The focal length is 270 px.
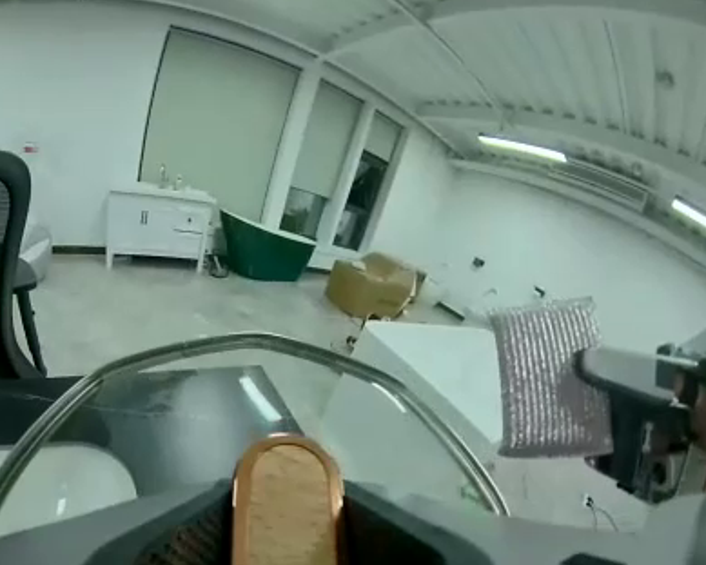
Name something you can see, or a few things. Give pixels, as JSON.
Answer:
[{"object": "cloth", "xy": [547, 376]}]

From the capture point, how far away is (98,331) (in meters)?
1.208

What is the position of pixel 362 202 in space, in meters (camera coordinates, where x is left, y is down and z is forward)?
(-0.160, -1.254, 4.450)

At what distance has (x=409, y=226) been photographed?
5.020 metres

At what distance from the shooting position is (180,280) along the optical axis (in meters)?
2.314

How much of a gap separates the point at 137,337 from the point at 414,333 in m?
1.630

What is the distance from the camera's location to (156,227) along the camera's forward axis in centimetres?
225.5

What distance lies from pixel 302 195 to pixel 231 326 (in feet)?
8.242

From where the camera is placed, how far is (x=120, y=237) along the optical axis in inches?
80.42

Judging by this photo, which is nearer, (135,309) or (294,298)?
(135,309)

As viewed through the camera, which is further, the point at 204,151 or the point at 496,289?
the point at 496,289

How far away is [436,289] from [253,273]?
10.568 feet

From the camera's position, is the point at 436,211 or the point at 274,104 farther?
the point at 436,211

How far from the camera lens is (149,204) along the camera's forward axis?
7.030 feet

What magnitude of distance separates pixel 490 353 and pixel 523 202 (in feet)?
12.593

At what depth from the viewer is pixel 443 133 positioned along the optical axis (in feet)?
14.940

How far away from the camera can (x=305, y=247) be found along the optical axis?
10.713 feet

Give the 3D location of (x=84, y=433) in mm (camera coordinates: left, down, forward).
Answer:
(246, 130, 150)
